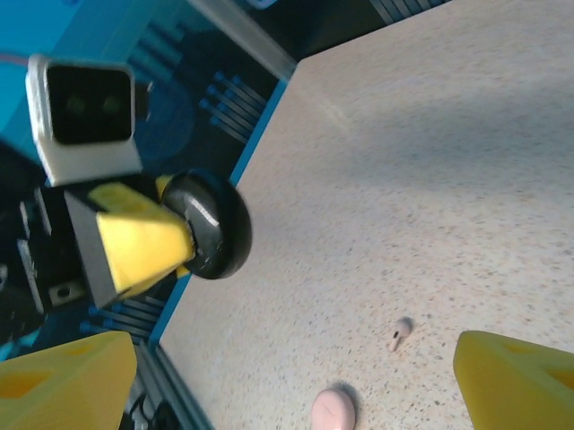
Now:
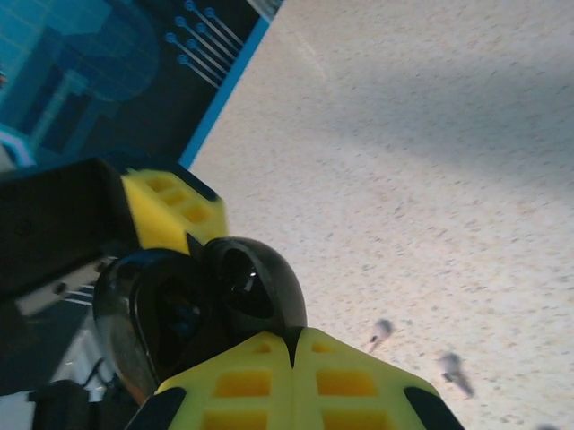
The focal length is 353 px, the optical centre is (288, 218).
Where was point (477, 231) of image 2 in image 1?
[483, 223]
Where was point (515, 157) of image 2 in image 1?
[508, 153]
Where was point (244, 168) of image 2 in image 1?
[271, 205]
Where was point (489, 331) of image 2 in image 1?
[504, 312]
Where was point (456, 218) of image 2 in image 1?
[462, 214]
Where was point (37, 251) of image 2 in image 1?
moved
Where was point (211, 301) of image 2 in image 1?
moved
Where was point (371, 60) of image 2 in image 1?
[376, 97]
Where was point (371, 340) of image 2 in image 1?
[394, 337]
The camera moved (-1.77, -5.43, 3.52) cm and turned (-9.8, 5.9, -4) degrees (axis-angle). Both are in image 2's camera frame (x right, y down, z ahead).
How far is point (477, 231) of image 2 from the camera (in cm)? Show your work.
In image 1: (483, 223)
Lens distortion: small
Corrected for the turn = (483, 223) rotated by (9.8, -5.9, 4) degrees = (441, 175)
Shift in y = 175 − 231 = -56 px
Pixels from centre = 175 − 218 = -43 px
Depth = (focal length × move down − pixels from centre × move ahead) / shift = (353 × (-5.43) − (-43) × 3.52) / (-56) = (-1916.79 − (-151.36)) / (-56) = -1765.43 / (-56) = 31.5 cm
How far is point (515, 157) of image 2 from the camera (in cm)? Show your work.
In image 1: (508, 153)
Lens distortion: small
Corrected for the turn = (508, 153) rotated by (9.8, -5.9, 4) degrees = (474, 108)
Shift in y = 108 − 157 = -49 px
Pixels from centre = 108 − 218 = -110 px
Depth = (focal length × move down − pixels from centre × move ahead) / shift = (353 × (-5.43) − (-110) × 3.52) / (-49) = (-1916.79 − (-387.2)) / (-49) = -1529.59 / (-49) = 31.2 cm
